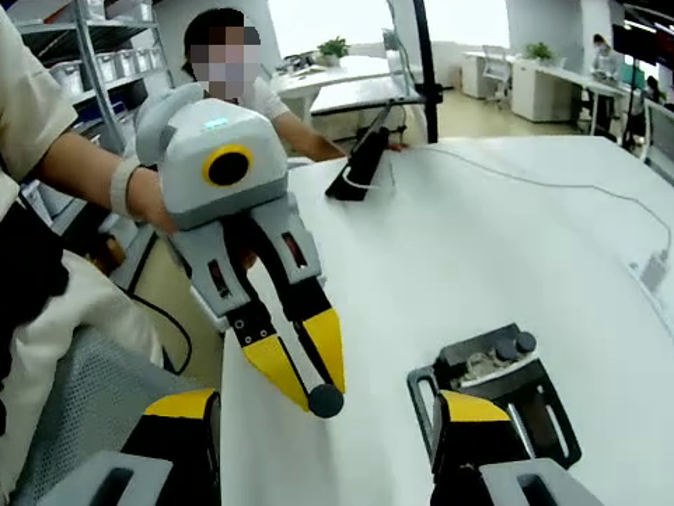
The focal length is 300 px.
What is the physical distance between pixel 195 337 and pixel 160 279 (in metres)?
0.615

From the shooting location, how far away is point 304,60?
314.6cm

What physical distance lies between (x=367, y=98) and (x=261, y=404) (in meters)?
0.690

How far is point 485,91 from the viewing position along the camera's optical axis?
3338mm

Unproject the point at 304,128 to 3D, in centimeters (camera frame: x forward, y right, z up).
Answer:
(88.5, -9.9, 39.8)

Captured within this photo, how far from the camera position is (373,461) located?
0.203 metres

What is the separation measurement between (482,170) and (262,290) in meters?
0.481

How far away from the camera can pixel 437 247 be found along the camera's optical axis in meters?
0.391

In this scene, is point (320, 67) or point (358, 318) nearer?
point (358, 318)

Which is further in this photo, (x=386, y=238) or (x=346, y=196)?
(x=346, y=196)

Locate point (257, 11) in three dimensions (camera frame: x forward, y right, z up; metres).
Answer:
(2.945, -1.021, 3.293)

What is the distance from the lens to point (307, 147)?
0.877 meters

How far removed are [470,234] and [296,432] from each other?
0.340 meters

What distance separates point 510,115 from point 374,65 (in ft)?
6.574

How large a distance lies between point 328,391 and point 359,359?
0.169 m

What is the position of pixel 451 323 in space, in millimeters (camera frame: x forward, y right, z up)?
(298, 124, -75)

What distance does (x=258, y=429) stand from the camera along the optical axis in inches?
9.26

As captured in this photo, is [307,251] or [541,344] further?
[541,344]

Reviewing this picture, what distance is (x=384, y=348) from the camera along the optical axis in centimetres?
28.9

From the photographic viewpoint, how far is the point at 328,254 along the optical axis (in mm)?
410

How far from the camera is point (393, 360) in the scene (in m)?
0.276

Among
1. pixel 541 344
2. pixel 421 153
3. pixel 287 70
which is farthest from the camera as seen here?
pixel 287 70

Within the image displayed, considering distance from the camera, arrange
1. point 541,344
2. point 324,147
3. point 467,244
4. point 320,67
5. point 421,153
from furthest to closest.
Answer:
1. point 320,67
2. point 324,147
3. point 421,153
4. point 467,244
5. point 541,344
